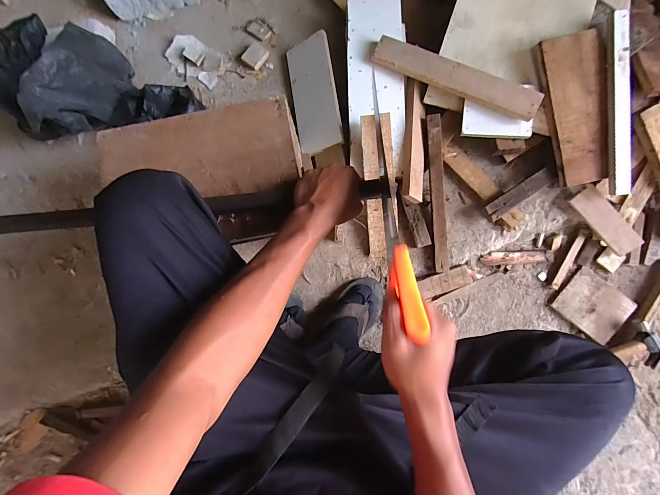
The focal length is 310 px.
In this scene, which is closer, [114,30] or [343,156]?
[343,156]

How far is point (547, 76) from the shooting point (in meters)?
0.61

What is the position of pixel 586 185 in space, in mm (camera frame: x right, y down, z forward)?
(536, -129, 658)

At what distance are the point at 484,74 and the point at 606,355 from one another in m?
0.54

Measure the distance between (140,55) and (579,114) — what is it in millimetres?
989

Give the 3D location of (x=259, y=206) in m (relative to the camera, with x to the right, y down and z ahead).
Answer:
(-0.107, -0.062, 0.475)

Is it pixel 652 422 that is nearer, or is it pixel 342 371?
pixel 342 371

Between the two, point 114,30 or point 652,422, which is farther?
point 114,30

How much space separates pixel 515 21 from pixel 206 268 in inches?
30.22

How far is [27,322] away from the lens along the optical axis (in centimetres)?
70.1

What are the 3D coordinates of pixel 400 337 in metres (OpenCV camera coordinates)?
(0.068, 0.087, 0.301)

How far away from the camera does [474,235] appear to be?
0.69 meters

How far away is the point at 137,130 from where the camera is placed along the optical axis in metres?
0.52

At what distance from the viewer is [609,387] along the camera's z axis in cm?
41.1

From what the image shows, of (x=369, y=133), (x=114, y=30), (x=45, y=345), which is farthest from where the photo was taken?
(x=114, y=30)

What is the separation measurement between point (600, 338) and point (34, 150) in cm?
134.6

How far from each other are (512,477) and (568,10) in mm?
834

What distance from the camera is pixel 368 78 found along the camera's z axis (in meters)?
0.67

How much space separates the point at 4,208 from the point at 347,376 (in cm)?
88.3

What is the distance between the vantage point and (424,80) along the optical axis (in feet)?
2.14

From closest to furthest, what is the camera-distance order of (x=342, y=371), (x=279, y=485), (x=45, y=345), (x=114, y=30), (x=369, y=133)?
(x=279, y=485)
(x=342, y=371)
(x=369, y=133)
(x=45, y=345)
(x=114, y=30)

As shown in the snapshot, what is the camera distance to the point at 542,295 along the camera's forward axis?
703 millimetres

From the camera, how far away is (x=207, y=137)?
1.659 ft
